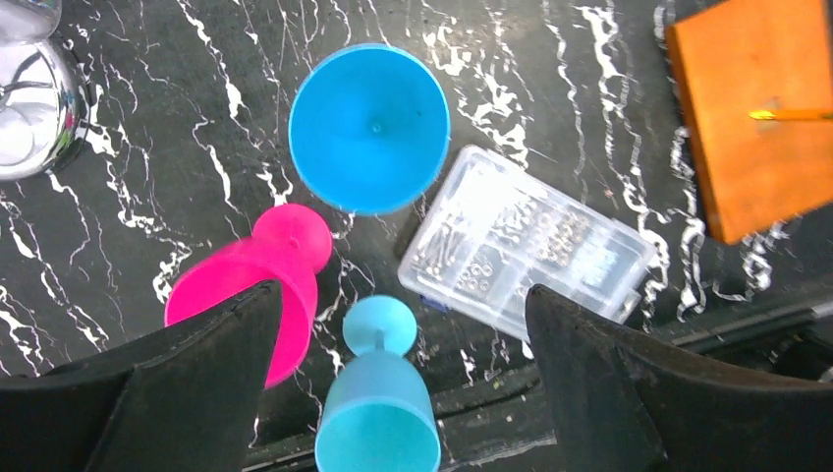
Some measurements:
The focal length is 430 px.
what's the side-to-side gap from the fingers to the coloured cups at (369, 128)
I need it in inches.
Left: 1.1 inches.
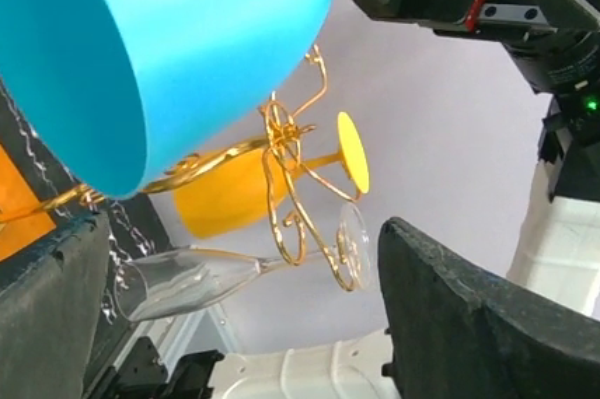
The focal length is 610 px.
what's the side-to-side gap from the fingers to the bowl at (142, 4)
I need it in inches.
Left: 0.7 inches.
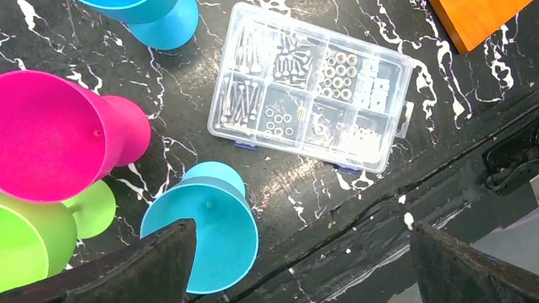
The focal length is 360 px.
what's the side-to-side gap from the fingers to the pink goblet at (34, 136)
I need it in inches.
Left: 8.2 inches.
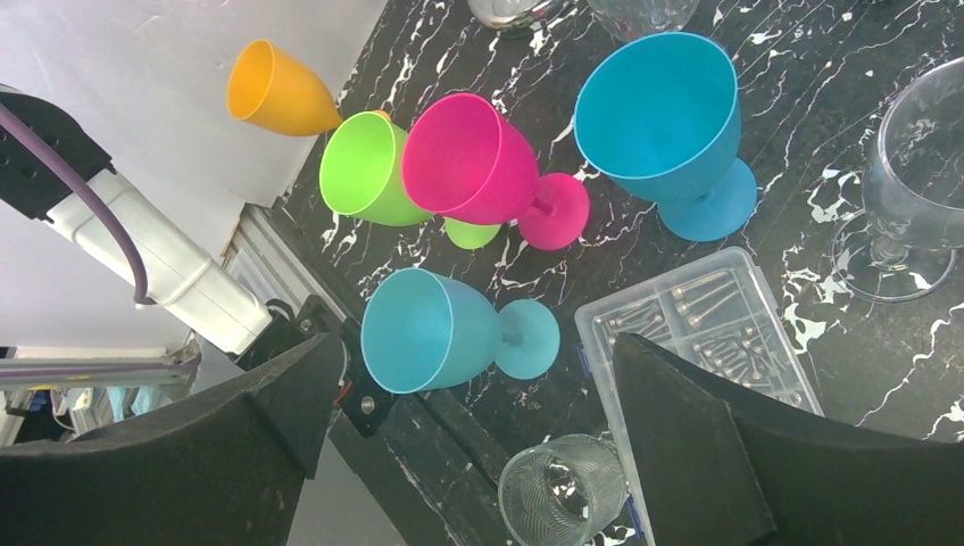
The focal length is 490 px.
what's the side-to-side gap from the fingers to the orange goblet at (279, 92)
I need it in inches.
Left: 7.5 inches.
